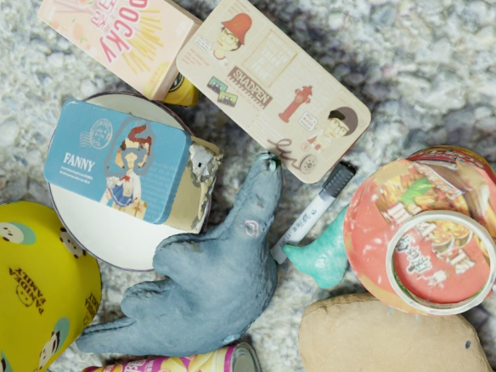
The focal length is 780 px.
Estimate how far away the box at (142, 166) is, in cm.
72.0
